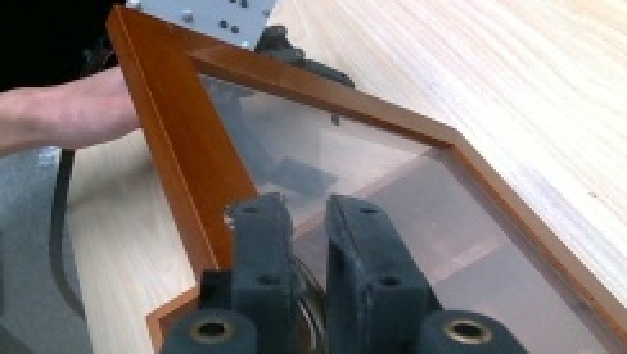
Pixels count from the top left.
Q: Depth to the point at (386, 296), please. A rough figure will do.
A: I'd estimate 0.08 metres.
Q: Which object, the point at (217, 168) or the point at (528, 73), has more distance to the camera?
A: The point at (528, 73), it's more distant.
Q: How much distance separates the camera from the point at (209, 162)? A rough figure will do.
A: 0.18 metres from the camera.
